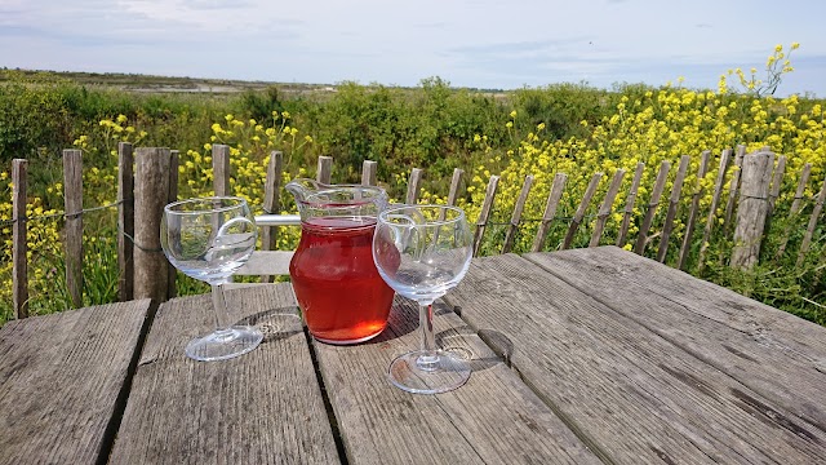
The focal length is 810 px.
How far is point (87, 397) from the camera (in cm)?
63.2
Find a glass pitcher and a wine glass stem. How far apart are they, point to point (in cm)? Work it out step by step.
Glass pitcher: at (338, 261), depth ≈ 67.9 cm
Wine glass stem: at (427, 339), depth ≈ 65.6 cm
Difference in the image plane ≈ 9.6 cm
Depth difference = 67.9 − 65.6 = 2.3 cm
Total distance = √(difference in the image plane² + depth difference²) = √(9.6² + 2.3²) = 9.9 cm
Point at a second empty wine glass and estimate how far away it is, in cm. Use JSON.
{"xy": [423, 279], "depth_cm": 62.6}
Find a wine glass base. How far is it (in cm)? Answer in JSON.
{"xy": [429, 372], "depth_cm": 64.6}
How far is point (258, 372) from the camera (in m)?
0.66
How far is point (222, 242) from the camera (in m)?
0.69
